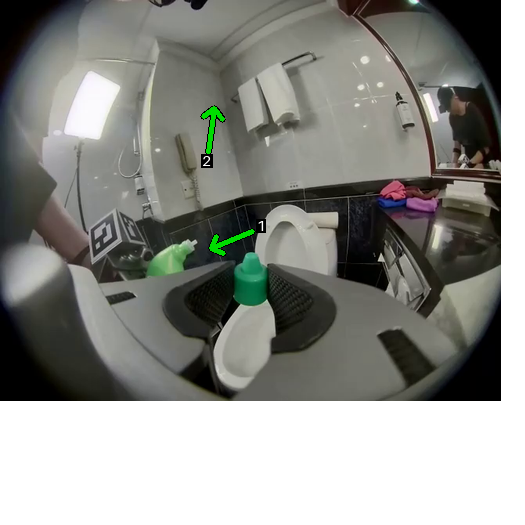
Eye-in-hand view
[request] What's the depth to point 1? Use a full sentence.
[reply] The camera sees point 1 at a depth of 664 mm.
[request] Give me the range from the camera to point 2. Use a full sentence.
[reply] From where the picture was taken, point 2 is about 737 mm away.
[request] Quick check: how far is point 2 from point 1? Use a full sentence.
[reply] As the crow flies, point 2 to point 1 is 991 mm.
